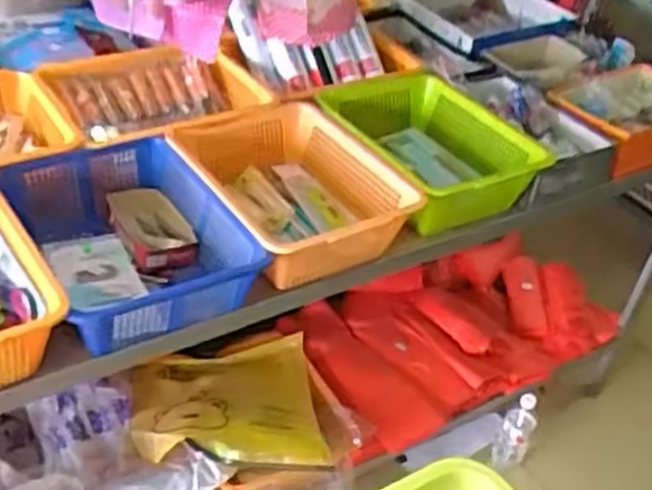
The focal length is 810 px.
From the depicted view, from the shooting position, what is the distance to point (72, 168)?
125.4 cm

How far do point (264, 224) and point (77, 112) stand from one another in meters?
0.469

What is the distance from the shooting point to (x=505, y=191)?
134.3 centimetres

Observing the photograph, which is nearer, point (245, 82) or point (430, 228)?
point (430, 228)

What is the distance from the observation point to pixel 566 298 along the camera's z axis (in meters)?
2.064

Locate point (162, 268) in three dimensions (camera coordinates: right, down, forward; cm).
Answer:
(-24.5, 3.4, 121.0)

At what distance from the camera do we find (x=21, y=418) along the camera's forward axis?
5.017 feet

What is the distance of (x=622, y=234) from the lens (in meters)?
2.013

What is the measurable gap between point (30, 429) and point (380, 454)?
26.45 inches

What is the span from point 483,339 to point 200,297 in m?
1.017

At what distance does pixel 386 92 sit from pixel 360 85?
0.052 meters

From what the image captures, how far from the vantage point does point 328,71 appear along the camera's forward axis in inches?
62.62

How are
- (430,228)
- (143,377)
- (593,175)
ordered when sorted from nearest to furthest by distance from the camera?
(430,228)
(593,175)
(143,377)

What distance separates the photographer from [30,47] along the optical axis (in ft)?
5.731

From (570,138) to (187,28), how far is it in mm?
780

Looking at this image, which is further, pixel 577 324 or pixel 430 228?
pixel 577 324

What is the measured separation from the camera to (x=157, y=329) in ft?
3.514

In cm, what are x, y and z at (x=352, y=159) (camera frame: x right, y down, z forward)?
(4.6, -14.6, 138.5)

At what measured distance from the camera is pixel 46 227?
1.344 meters

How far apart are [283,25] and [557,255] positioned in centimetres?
111.0

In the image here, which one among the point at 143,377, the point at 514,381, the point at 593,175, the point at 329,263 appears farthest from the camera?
the point at 514,381

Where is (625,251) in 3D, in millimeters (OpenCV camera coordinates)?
(740, 15, 2018)

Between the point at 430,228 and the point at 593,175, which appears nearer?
the point at 430,228
